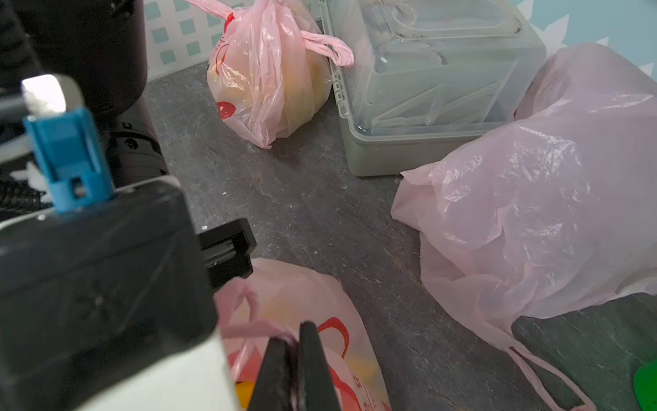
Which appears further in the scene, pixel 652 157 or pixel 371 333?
pixel 371 333

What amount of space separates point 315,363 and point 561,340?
47.1cm

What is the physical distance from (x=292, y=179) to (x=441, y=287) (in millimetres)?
255

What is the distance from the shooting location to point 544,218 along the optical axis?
1.059 feet

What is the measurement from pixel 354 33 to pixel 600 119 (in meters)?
0.272

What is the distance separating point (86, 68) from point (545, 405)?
0.511 metres

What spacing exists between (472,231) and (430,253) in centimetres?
8.6

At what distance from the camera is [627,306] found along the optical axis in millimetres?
470

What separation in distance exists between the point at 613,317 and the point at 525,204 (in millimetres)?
252

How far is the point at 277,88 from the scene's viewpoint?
0.429 m

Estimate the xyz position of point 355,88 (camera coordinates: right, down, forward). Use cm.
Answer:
(3.3, -14.4, 40.6)

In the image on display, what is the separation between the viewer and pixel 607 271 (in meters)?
0.337

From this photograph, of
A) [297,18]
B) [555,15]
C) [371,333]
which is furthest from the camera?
[555,15]

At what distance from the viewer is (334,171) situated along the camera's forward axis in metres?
0.522

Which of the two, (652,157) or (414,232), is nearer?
(652,157)

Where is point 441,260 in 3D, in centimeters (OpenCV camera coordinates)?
(13.5, 6.1, 41.3)

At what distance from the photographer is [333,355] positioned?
21.7 cm

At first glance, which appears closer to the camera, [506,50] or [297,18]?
[506,50]

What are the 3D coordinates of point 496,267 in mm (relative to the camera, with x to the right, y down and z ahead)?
(175, 59, 364)

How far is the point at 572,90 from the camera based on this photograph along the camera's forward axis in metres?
0.364

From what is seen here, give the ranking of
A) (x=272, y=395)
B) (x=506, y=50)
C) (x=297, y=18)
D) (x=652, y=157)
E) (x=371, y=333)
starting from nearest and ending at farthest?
(x=272, y=395) < (x=652, y=157) < (x=506, y=50) < (x=371, y=333) < (x=297, y=18)

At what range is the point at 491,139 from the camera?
345mm

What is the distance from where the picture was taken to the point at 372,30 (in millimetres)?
364
